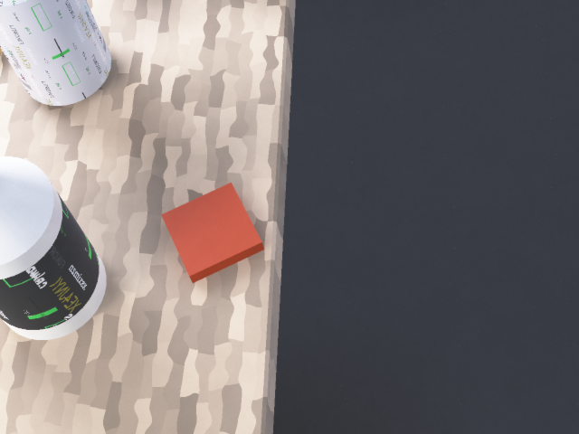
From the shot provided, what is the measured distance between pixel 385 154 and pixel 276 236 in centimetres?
97.8

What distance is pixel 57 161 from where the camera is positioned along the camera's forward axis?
25.73 inches

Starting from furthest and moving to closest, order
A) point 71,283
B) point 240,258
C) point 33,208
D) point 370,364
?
point 370,364
point 240,258
point 71,283
point 33,208

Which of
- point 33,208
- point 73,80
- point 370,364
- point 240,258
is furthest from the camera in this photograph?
point 370,364

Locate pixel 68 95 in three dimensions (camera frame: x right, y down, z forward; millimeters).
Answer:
(-142, -78, 659)

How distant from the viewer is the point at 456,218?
1.499 metres

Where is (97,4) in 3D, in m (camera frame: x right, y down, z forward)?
(-0.134, -0.148, 0.715)

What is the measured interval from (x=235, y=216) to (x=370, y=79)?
1.072 meters

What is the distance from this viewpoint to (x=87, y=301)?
1.915 feet

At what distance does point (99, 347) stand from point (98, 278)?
4.0cm

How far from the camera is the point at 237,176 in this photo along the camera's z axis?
63.0cm

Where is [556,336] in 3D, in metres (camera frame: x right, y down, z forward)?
(0.363, 0.163, 1.391)

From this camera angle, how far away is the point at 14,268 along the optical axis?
1.702 ft

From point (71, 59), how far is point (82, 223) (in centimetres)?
10.2

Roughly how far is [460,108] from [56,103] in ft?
3.344

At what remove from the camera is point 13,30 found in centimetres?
60.2

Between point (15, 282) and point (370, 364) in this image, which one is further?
point (370, 364)

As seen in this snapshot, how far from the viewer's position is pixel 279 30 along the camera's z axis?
0.681 meters

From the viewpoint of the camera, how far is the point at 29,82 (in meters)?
0.652

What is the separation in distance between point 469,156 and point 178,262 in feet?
3.302

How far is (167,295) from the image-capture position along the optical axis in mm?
596

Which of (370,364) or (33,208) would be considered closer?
(33,208)
